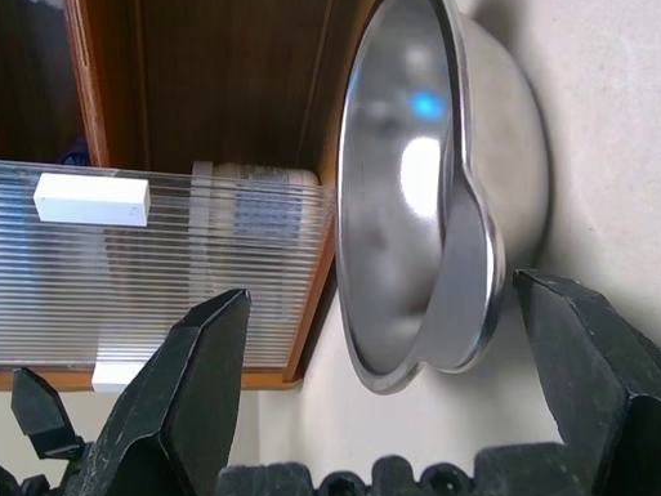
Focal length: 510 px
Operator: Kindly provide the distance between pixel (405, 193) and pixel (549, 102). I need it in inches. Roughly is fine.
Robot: 3 inches
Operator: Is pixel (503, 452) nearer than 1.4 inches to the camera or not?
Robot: Nope
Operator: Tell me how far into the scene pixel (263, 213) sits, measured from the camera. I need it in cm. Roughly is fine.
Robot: 36 centimeters
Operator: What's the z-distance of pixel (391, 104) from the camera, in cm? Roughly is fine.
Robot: 21 centimeters
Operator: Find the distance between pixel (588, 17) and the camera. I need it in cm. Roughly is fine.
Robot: 13 centimeters
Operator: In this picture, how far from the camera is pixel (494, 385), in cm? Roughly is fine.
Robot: 15 centimeters
